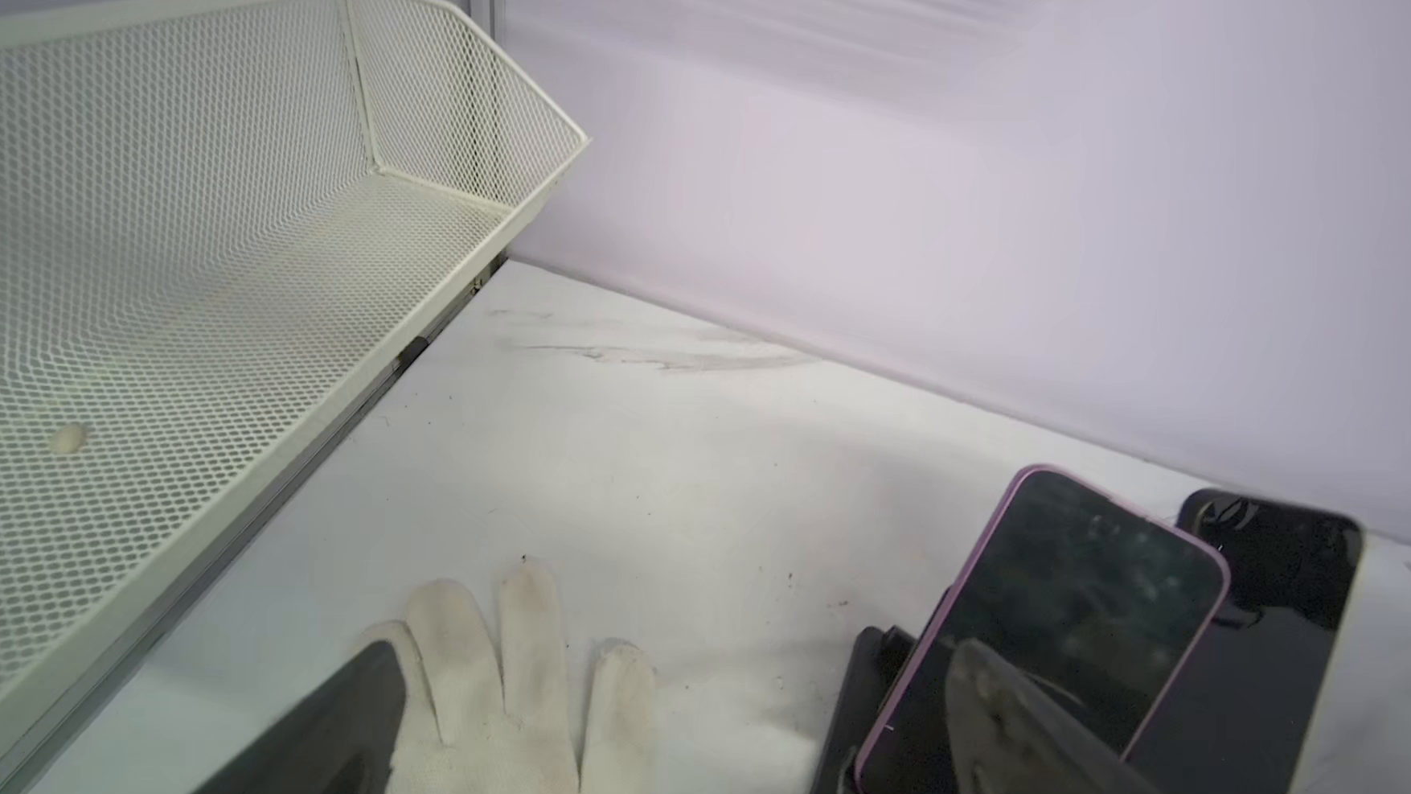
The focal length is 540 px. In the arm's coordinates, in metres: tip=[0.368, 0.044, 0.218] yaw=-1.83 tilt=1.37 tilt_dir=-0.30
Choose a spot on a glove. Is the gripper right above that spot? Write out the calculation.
Glove: at (487, 793)
Going straight down, the gripper lands: below the picture
Gap right in the picture ≈ -0.050 m
Gap up in the picture ≈ 0.032 m
Picture right, in the arm's axes = (cos(yaw), sin(yaw)) = (cos(-1.83), sin(-1.83)) = (-0.256, -0.967)
Picture up, in the arm's axes = (-sin(yaw), cos(yaw)) = (0.967, -0.256)
Move = gap right × picture right + gap up × picture up = -0.050 × (-0.256, -0.967) + 0.032 × (0.967, -0.256) = (0.044, 0.040) m
Target = tip + move = (0.368, 0.044) + (0.044, 0.040) = (0.412, 0.084) m
Length of the move = √(0.044² + 0.040²) = 0.059 m
Lined up (within 0.02 m)? 0.059 ≥ 0.02, so no
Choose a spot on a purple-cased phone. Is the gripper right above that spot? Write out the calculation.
Purple-cased phone: at (1211, 596)
Going straight down, the gripper lands: below the picture
Gap right in the picture ≈ 0.199 m
Gap up in the picture ≈ 0.059 m
Picture right, in the arm's axes = (cos(yaw), sin(yaw)) = (cos(-1.83), sin(-1.83)) = (-0.256, -0.967)
Picture up, in the arm's axes = (-sin(yaw), cos(yaw)) = (0.967, -0.256)
Move = gap right × picture right + gap up × picture up = 0.199 × (-0.256, -0.967) + 0.059 × (0.967, -0.256) = (0.006, -0.208) m
Target = tip + move = (0.368, 0.044) + (0.006, -0.208) = (0.374, -0.164) m
Length of the move = √(0.006² + (-0.208)²) = 0.208 m
Lined up (within 0.02 m)? 0.208 ≥ 0.02, so no
